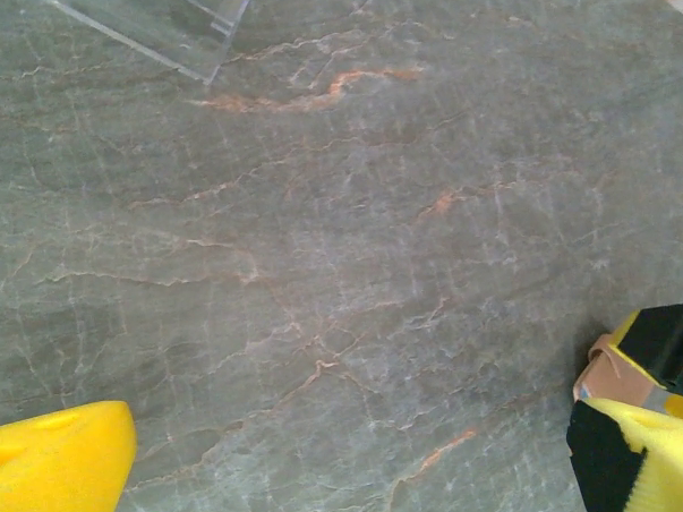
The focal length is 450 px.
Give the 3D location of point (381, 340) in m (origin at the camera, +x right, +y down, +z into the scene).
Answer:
(0.026, 0.055, 0.290)

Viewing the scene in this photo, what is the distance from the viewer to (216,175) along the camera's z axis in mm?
250

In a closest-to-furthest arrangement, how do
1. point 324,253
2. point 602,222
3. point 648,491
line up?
1. point 648,491
2. point 324,253
3. point 602,222

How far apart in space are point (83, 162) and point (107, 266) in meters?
0.052

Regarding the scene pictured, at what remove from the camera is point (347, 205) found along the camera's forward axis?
29.0cm

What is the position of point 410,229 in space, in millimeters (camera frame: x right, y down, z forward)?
(49, -19, 314)

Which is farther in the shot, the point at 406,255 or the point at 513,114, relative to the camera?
the point at 513,114

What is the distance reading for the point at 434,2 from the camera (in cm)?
35.8

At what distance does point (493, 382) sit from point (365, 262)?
0.467 ft

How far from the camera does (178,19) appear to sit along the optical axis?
9.85 inches

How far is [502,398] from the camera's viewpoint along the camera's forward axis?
0.338m

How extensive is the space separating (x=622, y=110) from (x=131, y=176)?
0.508 m

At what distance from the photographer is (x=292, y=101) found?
0.919ft

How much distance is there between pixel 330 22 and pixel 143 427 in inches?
10.74

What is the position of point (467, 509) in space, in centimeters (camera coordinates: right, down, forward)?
(8.8, 17.7, 30.8)

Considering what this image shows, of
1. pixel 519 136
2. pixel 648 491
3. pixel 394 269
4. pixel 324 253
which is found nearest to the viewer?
pixel 648 491

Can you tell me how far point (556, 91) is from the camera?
429mm

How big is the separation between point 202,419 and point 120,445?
0.484 ft

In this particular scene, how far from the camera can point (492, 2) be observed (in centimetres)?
39.6

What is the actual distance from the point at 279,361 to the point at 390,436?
92 millimetres

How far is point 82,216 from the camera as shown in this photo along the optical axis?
21.4cm

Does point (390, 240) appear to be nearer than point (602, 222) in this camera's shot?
Yes

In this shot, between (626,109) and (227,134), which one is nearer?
(227,134)
